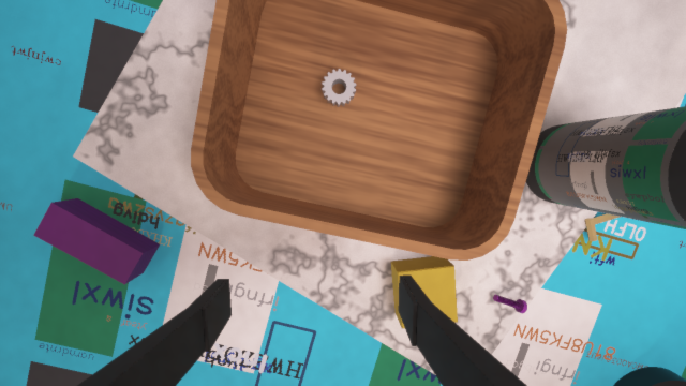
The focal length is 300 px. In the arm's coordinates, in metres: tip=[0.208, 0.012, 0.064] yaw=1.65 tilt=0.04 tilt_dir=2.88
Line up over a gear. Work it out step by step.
Gear: at (342, 80)
Spot straight below the gripper: (321, 237)
Error right in the picture ≈ 0.019 m
Error up in the picture ≈ 0.126 m
Picture right, in the arm's axes = (cos(yaw), sin(yaw)) = (cos(1.65), sin(1.65)) = (-0.079, 0.997)
Picture up, in the arm's axes = (-sin(yaw), cos(yaw)) = (-0.997, -0.079)
Move = error right × picture right + error up × picture up = 0.019 × (-0.079, 0.997) + 0.126 × (-0.997, -0.079) = (-0.127, 0.009) m
Goal = tip + move = (0.208, 0.012) + (-0.127, 0.009) = (0.081, 0.021) m
Length of the move = √((-0.127)² + 0.009²) = 0.127 m
Lined up before moving (within 0.02 m)? 0.127 ≥ 0.02, so no
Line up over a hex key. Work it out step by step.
Hex key: at (596, 221)
Spot straight below the gripper: (321, 237)
Error right in the picture ≈ 0.239 m
Error up in the picture ≈ 0.010 m
Picture right, in the arm's axes = (cos(yaw), sin(yaw)) = (cos(1.65), sin(1.65)) = (-0.079, 0.997)
Picture up, in the arm's axes = (-sin(yaw), cos(yaw)) = (-0.997, -0.079)
Move = error right × picture right + error up × picture up = 0.239 × (-0.079, 0.997) + 0.010 × (-0.997, -0.079) = (-0.029, 0.237) m
Goal = tip + move = (0.208, 0.012) + (-0.029, 0.237) = (0.179, 0.249) m
Length of the move = √((-0.029)² + 0.237²) = 0.239 m
Lined up before moving (within 0.02 m)? 0.239 ≥ 0.02, so no
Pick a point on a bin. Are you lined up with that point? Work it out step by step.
Bin: at (401, 127)
Spot straight below the gripper: (321, 237)
Error right in the picture ≈ 0.067 m
Error up in the picture ≈ 0.092 m
Picture right, in the arm's axes = (cos(yaw), sin(yaw)) = (cos(1.65), sin(1.65)) = (-0.079, 0.997)
Picture up, in the arm's axes = (-sin(yaw), cos(yaw)) = (-0.997, -0.079)
Move = error right × picture right + error up × picture up = 0.067 × (-0.079, 0.997) + 0.092 × (-0.997, -0.079) = (-0.097, 0.060) m
Goal = tip + move = (0.208, 0.012) + (-0.097, 0.060) = (0.111, 0.072) m
Length of the move = √((-0.097)² + 0.060²) = 0.114 m
Lined up (within 0.02 m)? 0.114 ≥ 0.02, so no
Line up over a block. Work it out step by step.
Block: at (430, 280)
Spot straight below the gripper: (321, 237)
Error right in the picture ≈ 0.086 m
Error up in the picture ≈ -0.030 m
Picture right, in the arm's axes = (cos(yaw), sin(yaw)) = (cos(1.65), sin(1.65)) = (-0.079, 0.997)
Picture up, in the arm's axes = (-sin(yaw), cos(yaw)) = (-0.997, -0.079)
Move = error right × picture right + error up × picture up = 0.086 × (-0.079, 0.997) + (-0.030) × (-0.997, -0.079) = (0.023, 0.088) m
Goal = tip + move = (0.208, 0.012) + (0.023, 0.088) = (0.231, 0.100) m
Length of the move = √(0.023² + 0.088²) = 0.091 m
Lined up before moving (within 0.02 m)? 0.091 ≥ 0.02, so no
